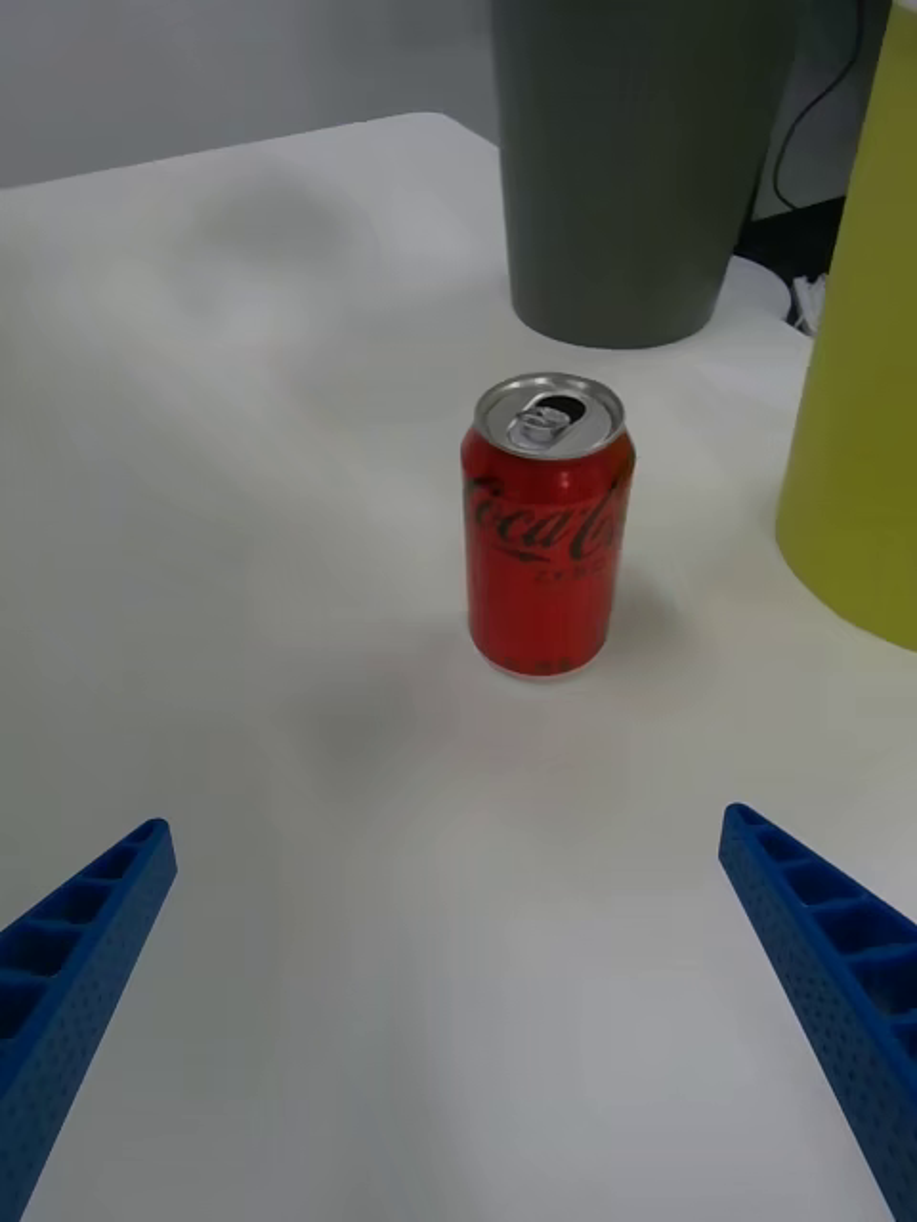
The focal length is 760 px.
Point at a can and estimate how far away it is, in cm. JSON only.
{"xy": [547, 526], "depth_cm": 27.1}
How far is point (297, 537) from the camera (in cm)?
41.8
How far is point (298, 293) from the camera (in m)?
0.64
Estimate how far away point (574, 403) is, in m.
0.28
